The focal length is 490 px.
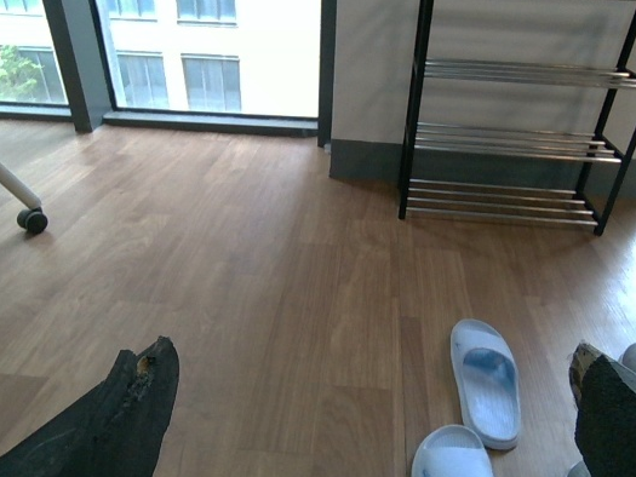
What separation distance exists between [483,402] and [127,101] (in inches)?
69.01

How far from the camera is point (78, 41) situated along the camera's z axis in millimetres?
1631

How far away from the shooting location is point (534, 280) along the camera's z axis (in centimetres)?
97.5

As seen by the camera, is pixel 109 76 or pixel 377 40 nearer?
pixel 377 40

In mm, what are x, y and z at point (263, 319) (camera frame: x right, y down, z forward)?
(-97, 145, 867)

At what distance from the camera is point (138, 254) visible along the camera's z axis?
1047 mm

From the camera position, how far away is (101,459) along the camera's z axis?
0.07 metres

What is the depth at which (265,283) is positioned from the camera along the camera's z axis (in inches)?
37.65

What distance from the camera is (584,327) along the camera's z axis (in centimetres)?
85.6

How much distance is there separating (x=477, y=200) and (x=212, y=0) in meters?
1.17

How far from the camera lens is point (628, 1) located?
108.8 centimetres

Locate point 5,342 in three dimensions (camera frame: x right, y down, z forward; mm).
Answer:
(-526, 175, 812)

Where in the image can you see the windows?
[206,29]

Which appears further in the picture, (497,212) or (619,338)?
(497,212)

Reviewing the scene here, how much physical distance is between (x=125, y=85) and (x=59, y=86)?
0.33m

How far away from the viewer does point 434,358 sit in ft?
2.60

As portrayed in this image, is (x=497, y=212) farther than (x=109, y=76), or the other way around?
(x=109, y=76)

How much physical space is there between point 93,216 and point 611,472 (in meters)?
1.27
